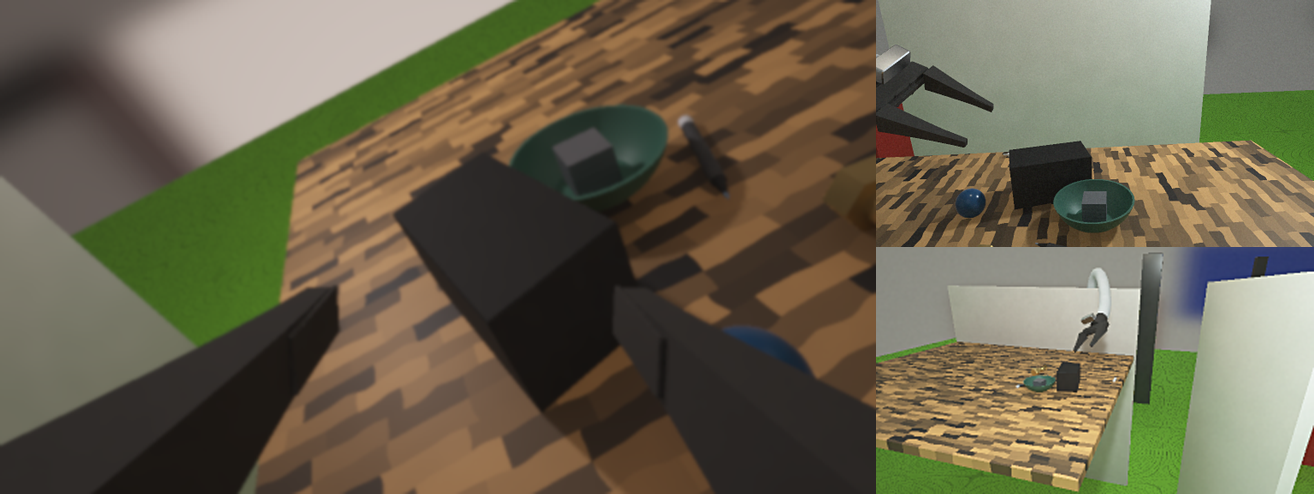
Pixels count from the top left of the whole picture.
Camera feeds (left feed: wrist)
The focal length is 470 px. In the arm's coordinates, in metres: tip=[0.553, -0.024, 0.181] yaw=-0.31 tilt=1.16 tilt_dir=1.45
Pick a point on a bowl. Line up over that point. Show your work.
Bowl: pixel (621, 130)
Going straight down, the gripper lands at: (587, 492)
Offset right in the picture: about 0.080 m
Offset up in the picture: about 0.236 m
Picture right, in the arm's axes = (cos(yaw), sin(yaw)) = (cos(-0.31), sin(-0.31)) = (0.952, -0.305)
Picture up, in the arm's axes = (-sin(yaw), cos(yaw)) = (0.305, 0.952)
Move = offset right * picture right + offset up * picture up = 0.080 * (0.952, -0.305) + 0.236 * (0.305, 0.952) = (0.148, 0.200) m
New position = tip + move = (0.553, -0.024) + (0.148, 0.200) = (0.701, 0.176) m
Distance to move = sqrt(0.148^2 + 0.200^2) = 0.249 m
Lined up already (within 0.02 m)? 0.249 >= 0.02, so no
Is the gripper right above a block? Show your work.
Block: pixel (588, 162)
Going straight down, the gripper lands at: (587, 492)
Offset right in the picture: about 0.047 m
Offset up in the picture: about 0.186 m
Picture right, in the arm's axes = (cos(yaw), sin(yaw)) = (cos(-0.31), sin(-0.31)) = (0.952, -0.305)
Picture up, in the arm's axes = (-sin(yaw), cos(yaw)) = (0.305, 0.952)
Move = offset right * picture right + offset up * picture up = 0.047 * (0.952, -0.305) + 0.186 * (0.305, 0.952) = (0.101, 0.163) m
New position = tip + move = (0.553, -0.024) + (0.101, 0.163) = (0.654, 0.139) m
Distance to move = sqrt(0.101^2 + 0.163^2) = 0.192 m
Lined up (within 0.02 m)? 0.192 >= 0.02, so no
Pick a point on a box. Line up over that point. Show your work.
Box: pixel (523, 271)
Going straight down, the gripper lands at: (587, 492)
Offset right in the picture: about 0.003 m
Offset up in the picture: about 0.061 m
Picture right, in the arm's axes = (cos(yaw), sin(yaw)) = (cos(-0.31), sin(-0.31)) = (0.952, -0.305)
Picture up, in the arm's axes = (-sin(yaw), cos(yaw)) = (0.305, 0.952)
Move = offset right * picture right + offset up * picture up = 0.003 * (0.952, -0.305) + 0.061 * (0.305, 0.952) = (0.021, 0.057) m
New position = tip + move = (0.553, -0.024) + (0.021, 0.057) = (0.574, 0.033) m
Distance to move = sqrt(0.021^2 + 0.057^2) = 0.061 m
Lined up already (within 0.02 m)? 0.061 >= 0.02, so no
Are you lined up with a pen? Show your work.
Pen: pixel (704, 155)
Going straight down, the gripper lands at: (587, 492)
Offset right in the picture: about 0.120 m
Offset up in the picture: about 0.185 m
Picture right, in the arm's axes = (cos(yaw), sin(yaw)) = (cos(-0.31), sin(-0.31)) = (0.952, -0.305)
Picture up, in the arm's axes = (-sin(yaw), cos(yaw)) = (0.305, 0.952)
Move = offset right * picture right + offset up * picture up = 0.120 * (0.952, -0.305) + 0.185 * (0.305, 0.952) = (0.171, 0.140) m
New position = tip + move = (0.553, -0.024) + (0.171, 0.140) = (0.724, 0.116) m
Distance to move = sqrt(0.171^2 + 0.140^2) = 0.221 m
Lined up (within 0.02 m)? 0.221 >= 0.02, so no
